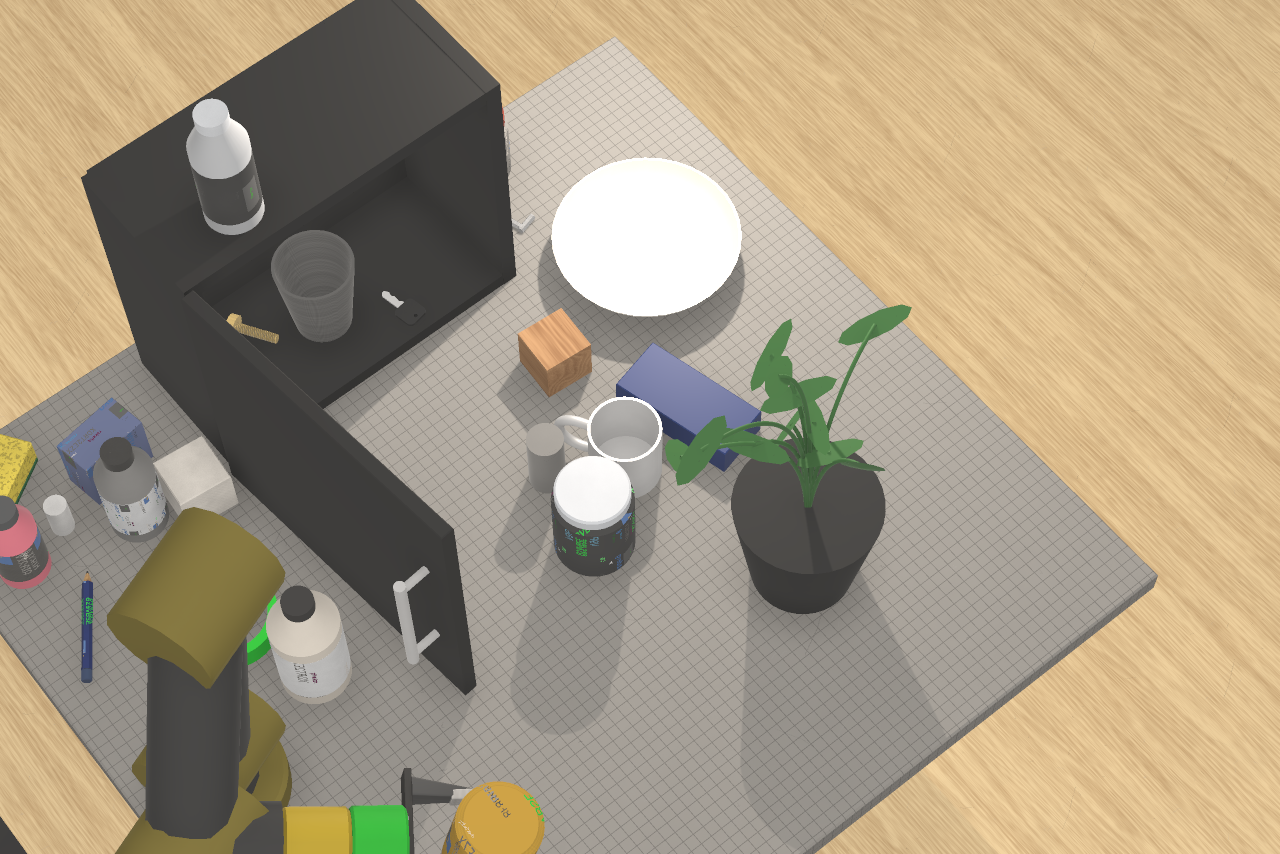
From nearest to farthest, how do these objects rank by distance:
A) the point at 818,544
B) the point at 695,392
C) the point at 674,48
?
the point at 818,544, the point at 695,392, the point at 674,48

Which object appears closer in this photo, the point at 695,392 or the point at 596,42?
the point at 695,392

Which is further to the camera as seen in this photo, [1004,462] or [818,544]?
[1004,462]

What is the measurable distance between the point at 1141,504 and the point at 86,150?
1.589m

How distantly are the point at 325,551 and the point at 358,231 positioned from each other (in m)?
0.375

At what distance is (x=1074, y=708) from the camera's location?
132.55 inches

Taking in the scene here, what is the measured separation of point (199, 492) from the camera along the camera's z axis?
247.5cm

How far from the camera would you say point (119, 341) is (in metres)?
3.648

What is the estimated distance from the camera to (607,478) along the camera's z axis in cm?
241.9

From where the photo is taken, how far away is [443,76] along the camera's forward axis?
7.829 feet

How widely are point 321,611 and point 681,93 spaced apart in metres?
1.691

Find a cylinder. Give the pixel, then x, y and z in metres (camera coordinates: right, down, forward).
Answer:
(544, 455), at (-0.090, 0.027, 2.471)

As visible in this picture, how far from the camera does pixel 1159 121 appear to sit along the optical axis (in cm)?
382.6

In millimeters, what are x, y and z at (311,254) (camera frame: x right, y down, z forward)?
(-323, -169, 2575)

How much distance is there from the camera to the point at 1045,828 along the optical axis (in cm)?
328.6

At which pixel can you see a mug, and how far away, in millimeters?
(622, 438), 2560 millimeters

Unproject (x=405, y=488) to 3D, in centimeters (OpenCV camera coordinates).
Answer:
(-19.5, 5.1, 217.6)

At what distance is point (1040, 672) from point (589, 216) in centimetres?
65.4

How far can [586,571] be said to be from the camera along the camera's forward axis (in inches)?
97.47
